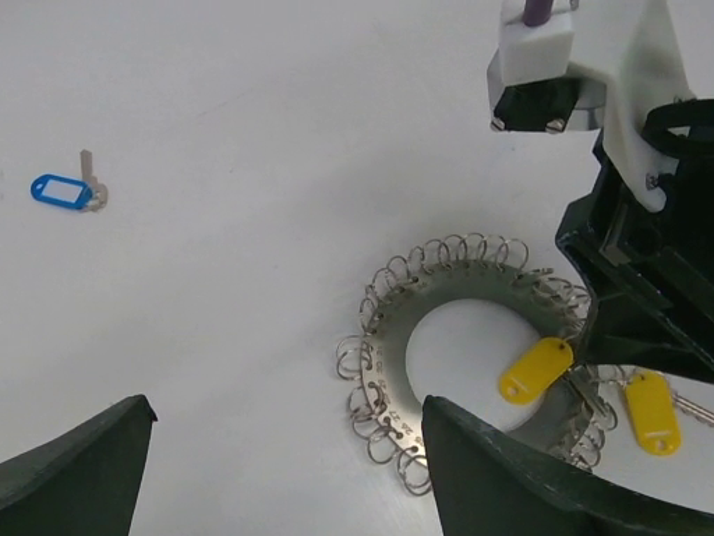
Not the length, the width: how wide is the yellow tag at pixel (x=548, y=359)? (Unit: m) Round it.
Best guess: 0.02 m.

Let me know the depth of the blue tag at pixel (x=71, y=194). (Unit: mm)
It's roughly 387 mm from the lens.

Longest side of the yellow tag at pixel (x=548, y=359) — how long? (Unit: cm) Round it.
It measures roughly 5 cm.

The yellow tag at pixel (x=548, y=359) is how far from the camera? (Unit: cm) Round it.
The depth is 32 cm.

